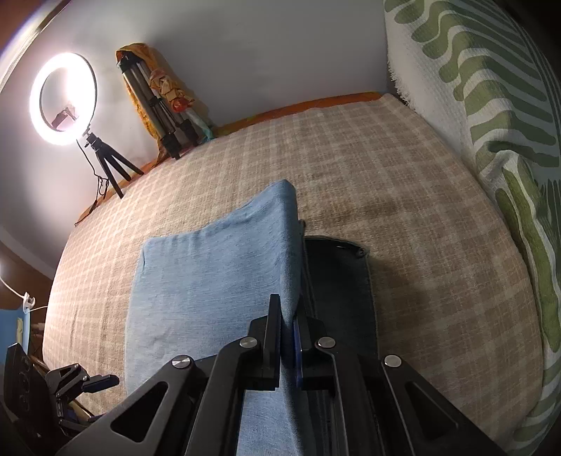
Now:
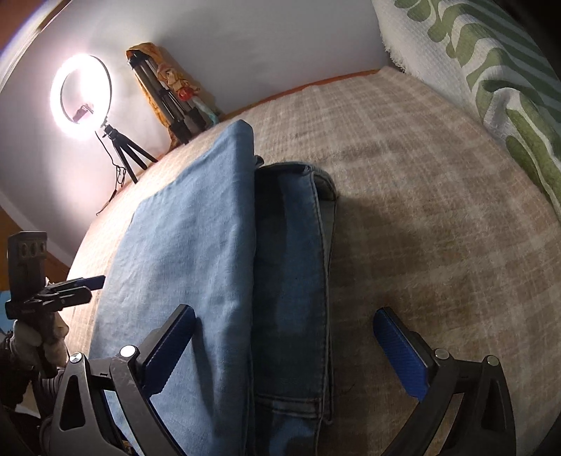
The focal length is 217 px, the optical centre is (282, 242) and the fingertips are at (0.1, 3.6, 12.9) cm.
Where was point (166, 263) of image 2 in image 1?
[222, 329]
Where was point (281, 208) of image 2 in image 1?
[332, 278]
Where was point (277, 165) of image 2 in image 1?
[327, 238]
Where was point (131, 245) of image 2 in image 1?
[154, 294]
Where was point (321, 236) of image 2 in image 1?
[374, 313]
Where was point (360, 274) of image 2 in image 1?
[389, 327]
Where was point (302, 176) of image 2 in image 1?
[356, 258]
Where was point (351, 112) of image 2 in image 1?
[363, 153]
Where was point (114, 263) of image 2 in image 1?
[135, 311]
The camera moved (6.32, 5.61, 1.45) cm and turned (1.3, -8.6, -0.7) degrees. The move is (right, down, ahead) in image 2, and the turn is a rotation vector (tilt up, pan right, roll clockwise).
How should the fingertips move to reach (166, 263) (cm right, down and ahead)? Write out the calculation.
Match in image 1: (222, 329)
Lens distortion: too large to triangulate
Depth by eye ≈ 13.6 cm
Right of the camera ≈ -8.1 cm
Down from the camera ≈ 1.5 cm
From the fingertips = (right, down, depth) - fingertips = (-8.1, 1.5, 13.6) - (0.1, 3.6, 12.9) = (-8.2, -2.1, 0.7) cm
If I closed now, would that point be between the fingertips? no
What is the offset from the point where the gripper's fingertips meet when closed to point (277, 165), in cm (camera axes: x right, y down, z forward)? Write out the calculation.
Match in image 1: (327, 238)
Lens distortion: small
Without the rotation = (327, 238) rotated by (-1.3, 8.6, 0.7) degrees = (362, 244)
Shift in x = 362 - 277 = 85 px
Pixels from centre = 362 - 282 = 80 px
Depth = (focal length · move right - pixels from centre · move ahead) / shift = (217 · 6.32 - 80 · 1.45) / 85 = (1371.44 - 116) / 85 = 1255.44 / 85 = 14.8 cm
Right of the camera ≈ -0.3 cm
Down from the camera ≈ -5.5 cm
From the fingertips = (right, down, depth) - fingertips = (-0.3, -5.5, 14.8) - (0.1, 3.6, 12.9) = (-0.4, -9.1, 1.9) cm
If I closed now, would that point be between the fingertips? no
